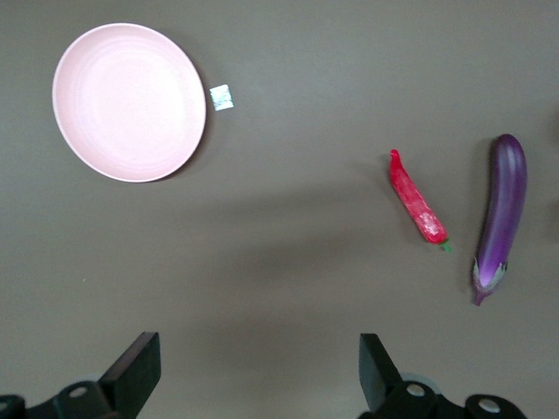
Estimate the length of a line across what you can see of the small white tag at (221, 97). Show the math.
Real span ≈ 3.1 cm
Edges: (218, 86), (224, 109)
Span in the image = √((224 - 218)² + (109 - 86)²) = 24 px
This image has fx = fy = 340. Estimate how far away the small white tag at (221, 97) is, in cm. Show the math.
Depth = focal length × real span / span in the image = 340 × 3.1 / 24 = 43.9 cm
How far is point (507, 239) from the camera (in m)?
0.468
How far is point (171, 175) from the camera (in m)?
0.482
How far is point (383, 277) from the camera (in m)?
0.513
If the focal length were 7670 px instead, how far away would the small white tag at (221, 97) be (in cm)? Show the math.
Depth = focal length × real span / span in the image = 7670 × 3.1 / 24 = 990.7 cm
